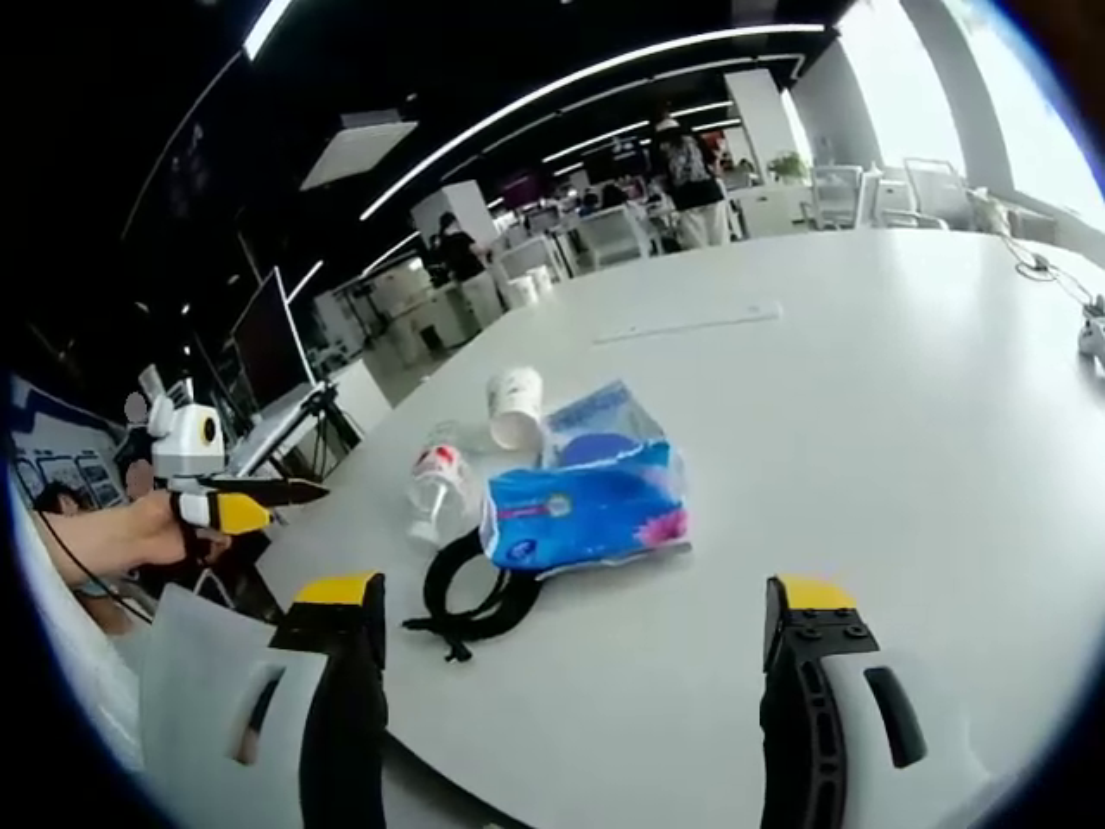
1. Which direction, left or right, is a sideways-moving arm going if it passes over the monitor at (266, 337) before the white paper cup at (515, 389)?
right
2. Between the white paper cup at (515, 389) and the monitor at (266, 337), which has the smaller pixel column number, counting from the image's left edge: the monitor at (266, 337) or the white paper cup at (515, 389)?
the monitor
